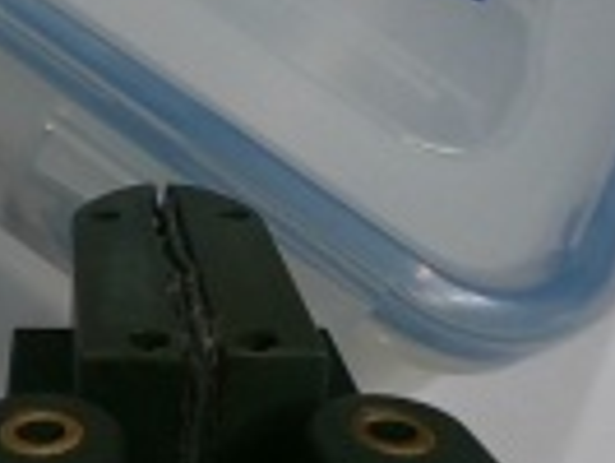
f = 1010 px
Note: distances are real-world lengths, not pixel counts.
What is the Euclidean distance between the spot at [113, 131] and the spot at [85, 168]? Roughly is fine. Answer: Close to 10 mm.
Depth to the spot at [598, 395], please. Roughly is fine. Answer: Somewhere near 177 mm.
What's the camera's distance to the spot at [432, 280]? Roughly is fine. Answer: I'd say 116 mm.
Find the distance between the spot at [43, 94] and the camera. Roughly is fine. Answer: The depth is 113 mm.
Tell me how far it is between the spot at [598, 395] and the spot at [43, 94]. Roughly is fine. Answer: 107 mm
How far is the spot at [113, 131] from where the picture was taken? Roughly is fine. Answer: Its depth is about 112 mm.
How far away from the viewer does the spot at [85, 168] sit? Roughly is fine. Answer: It's roughly 121 mm from the lens.
